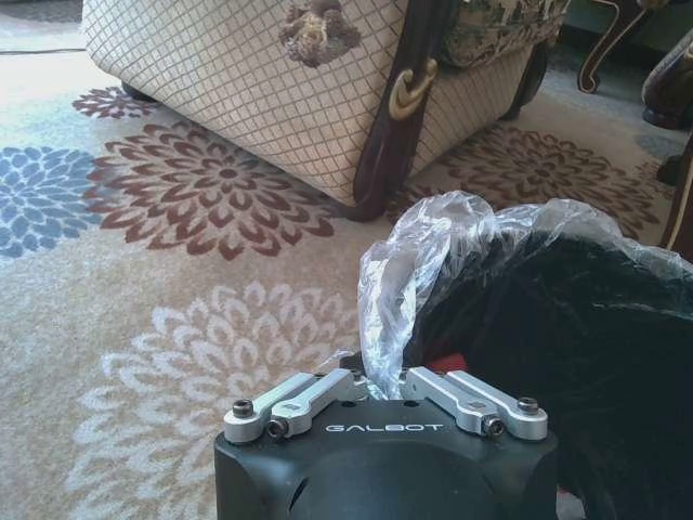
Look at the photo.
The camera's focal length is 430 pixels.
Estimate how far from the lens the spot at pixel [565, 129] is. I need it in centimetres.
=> 144
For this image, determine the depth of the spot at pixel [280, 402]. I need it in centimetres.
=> 15
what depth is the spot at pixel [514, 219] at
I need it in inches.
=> 10
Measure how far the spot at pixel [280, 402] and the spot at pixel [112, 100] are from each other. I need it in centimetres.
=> 128
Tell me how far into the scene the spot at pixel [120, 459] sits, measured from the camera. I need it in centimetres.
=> 49
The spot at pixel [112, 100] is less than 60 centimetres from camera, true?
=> no
